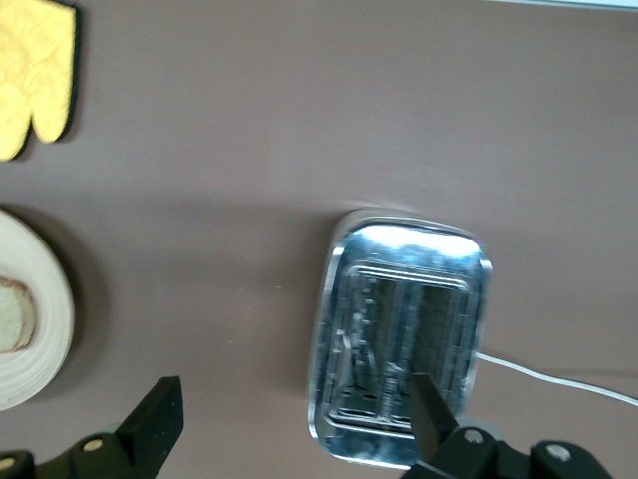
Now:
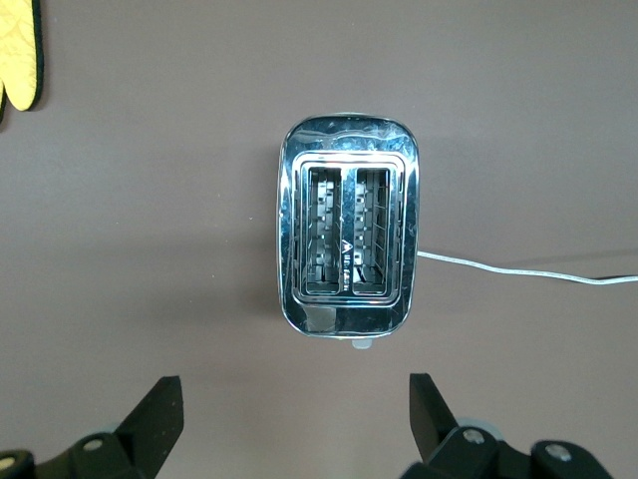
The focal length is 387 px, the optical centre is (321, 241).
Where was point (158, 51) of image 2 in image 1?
[201, 95]
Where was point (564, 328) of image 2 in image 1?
[605, 448]
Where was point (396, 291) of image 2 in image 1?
hidden
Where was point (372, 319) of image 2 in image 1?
[410, 451]
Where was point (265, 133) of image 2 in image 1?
[306, 198]
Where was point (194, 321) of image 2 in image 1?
[202, 387]
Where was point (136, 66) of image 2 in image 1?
[175, 108]
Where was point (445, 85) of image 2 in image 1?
[510, 171]
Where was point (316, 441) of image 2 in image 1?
out of view
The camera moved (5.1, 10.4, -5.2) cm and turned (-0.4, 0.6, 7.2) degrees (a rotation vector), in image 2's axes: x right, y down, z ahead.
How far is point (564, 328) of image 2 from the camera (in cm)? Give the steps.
Match in image 1: (605, 448)
Lens distortion: small
Without the rotation = (605, 448) rotated by (0.4, -0.6, -7.2) degrees = (621, 406)
Parallax in y = 406 - 328 = 78 px
Pixels from centre = 406 - 241 = 165 px
Depth = (focal length · move down - pixels from centre · move ahead) / parallax = (387 · 10.4 - 165 · (-5.2)) / 78 = (4024.8 - (-858)) / 78 = 4882.8 / 78 = 62.6 cm
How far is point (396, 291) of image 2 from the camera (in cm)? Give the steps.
Match in image 1: hidden, so can't triangulate
Depth by eye ≈ 43.4 cm
